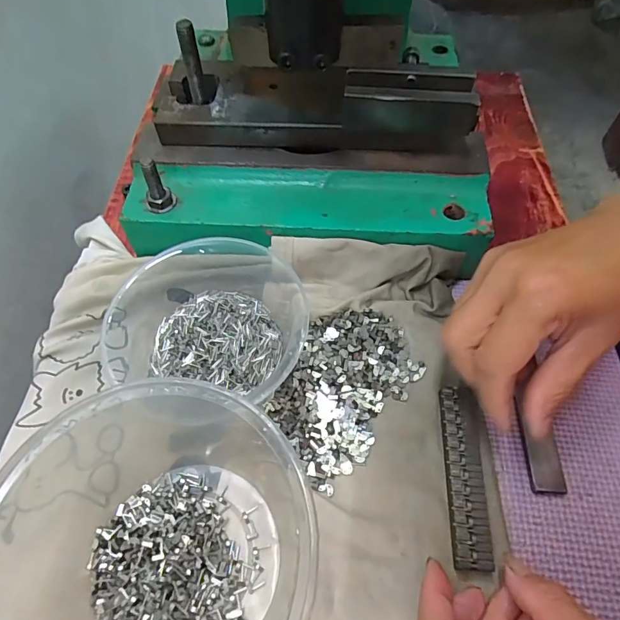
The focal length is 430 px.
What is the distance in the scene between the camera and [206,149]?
12.60 inches

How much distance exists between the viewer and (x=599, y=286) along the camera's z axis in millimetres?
197

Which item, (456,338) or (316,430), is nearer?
(456,338)

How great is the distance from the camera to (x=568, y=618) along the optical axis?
0.179 m

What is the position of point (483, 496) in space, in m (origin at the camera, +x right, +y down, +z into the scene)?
(0.094, 0.102, 0.238)

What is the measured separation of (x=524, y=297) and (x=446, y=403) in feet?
0.301

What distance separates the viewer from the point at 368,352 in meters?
0.284

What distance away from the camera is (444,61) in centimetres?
41.9

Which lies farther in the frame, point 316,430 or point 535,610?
point 316,430

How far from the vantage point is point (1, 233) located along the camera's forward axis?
1.604 ft

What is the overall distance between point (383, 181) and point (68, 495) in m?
0.283

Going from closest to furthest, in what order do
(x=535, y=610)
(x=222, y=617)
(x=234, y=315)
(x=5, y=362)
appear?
(x=535, y=610), (x=222, y=617), (x=234, y=315), (x=5, y=362)

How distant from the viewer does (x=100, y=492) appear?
252mm

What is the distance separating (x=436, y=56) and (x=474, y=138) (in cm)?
14.9

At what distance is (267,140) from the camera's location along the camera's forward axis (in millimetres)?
314

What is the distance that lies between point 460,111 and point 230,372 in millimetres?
224

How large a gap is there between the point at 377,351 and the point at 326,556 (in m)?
0.123

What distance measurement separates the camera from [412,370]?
0.283 metres

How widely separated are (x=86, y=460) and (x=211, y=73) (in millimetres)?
291

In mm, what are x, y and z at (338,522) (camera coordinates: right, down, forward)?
(15, 116, 236)

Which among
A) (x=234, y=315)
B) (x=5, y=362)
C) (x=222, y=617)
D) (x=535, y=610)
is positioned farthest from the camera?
(x=5, y=362)

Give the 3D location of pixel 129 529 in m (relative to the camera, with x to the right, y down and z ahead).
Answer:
(-0.099, 0.120, 0.235)

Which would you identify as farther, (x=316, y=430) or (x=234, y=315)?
(x=234, y=315)
